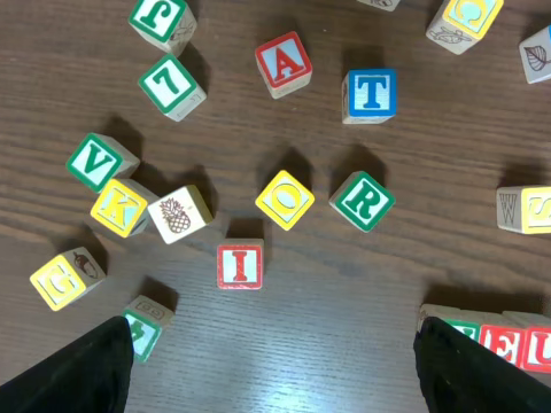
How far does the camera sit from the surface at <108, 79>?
Depth: 273 mm.
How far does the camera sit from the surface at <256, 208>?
Depth: 276 mm.
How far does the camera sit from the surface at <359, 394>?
Depth: 284 mm.
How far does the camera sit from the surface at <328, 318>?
Depth: 281 mm.
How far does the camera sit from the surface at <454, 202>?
Depth: 273 mm.
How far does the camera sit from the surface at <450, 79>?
Depth: 268 mm.
